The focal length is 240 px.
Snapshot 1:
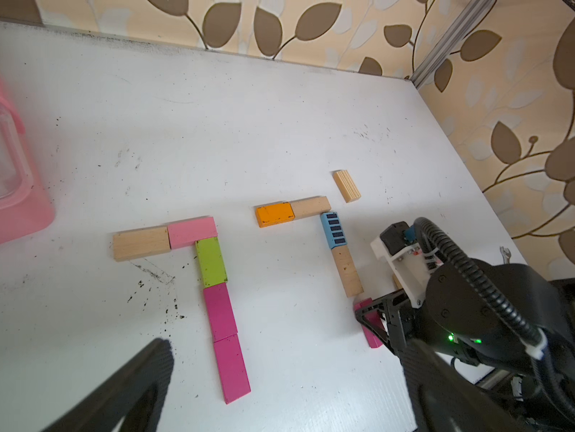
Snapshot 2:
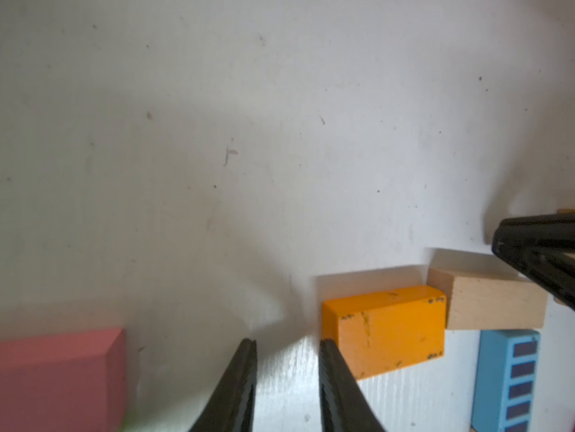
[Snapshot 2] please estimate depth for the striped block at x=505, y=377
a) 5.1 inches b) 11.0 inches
a
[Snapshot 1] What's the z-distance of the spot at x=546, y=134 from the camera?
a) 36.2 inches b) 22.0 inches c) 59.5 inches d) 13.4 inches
b
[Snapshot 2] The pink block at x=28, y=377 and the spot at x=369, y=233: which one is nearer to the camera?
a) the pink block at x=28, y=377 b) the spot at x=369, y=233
a
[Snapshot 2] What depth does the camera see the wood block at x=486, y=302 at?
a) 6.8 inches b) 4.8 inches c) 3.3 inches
b
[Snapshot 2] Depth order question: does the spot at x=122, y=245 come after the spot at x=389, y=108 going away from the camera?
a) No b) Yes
a
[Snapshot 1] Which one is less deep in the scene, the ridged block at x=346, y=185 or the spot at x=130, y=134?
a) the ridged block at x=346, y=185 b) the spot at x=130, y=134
b
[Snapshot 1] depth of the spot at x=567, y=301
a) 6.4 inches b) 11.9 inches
a
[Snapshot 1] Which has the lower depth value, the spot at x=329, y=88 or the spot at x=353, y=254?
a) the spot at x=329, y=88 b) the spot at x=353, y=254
b
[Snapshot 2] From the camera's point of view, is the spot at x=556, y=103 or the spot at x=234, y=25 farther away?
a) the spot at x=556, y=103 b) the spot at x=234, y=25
a
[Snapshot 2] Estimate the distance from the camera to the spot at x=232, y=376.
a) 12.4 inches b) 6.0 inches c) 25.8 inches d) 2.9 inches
d
